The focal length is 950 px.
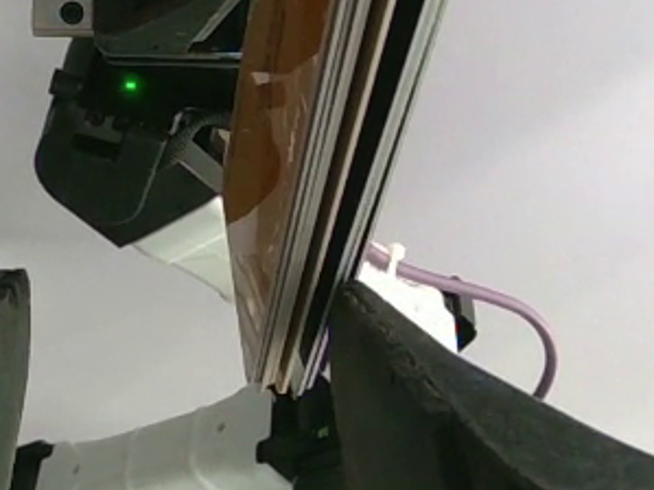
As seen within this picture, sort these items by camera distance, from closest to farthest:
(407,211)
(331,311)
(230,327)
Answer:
(331,311), (407,211), (230,327)

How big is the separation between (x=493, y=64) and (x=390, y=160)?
701mm

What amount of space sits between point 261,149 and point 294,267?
2.5cm

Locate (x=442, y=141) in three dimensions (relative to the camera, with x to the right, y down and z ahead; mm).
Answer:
(97, -91, 842)

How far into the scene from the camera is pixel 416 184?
864mm

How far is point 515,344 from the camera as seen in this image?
962mm

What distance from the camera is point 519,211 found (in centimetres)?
88.1

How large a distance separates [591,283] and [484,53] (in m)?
0.254

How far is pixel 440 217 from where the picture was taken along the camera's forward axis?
88.3cm

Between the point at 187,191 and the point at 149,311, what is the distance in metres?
0.598

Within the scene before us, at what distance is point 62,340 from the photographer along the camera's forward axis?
94.4 cm

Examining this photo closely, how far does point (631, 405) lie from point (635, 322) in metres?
0.103

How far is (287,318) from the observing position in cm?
14.8

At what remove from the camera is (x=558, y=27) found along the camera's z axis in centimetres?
79.4

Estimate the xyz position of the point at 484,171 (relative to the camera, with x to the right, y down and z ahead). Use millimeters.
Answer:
(134, -66, 859)

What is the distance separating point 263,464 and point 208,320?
41.8 cm

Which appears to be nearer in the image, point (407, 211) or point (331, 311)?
point (331, 311)

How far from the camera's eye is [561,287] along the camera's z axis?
0.925 meters

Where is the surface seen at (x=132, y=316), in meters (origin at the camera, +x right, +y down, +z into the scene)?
(-0.195, 0.070, 0.932)

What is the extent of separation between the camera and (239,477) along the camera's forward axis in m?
0.543

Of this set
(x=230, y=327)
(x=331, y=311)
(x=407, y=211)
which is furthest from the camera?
(x=230, y=327)

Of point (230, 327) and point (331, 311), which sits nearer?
point (331, 311)
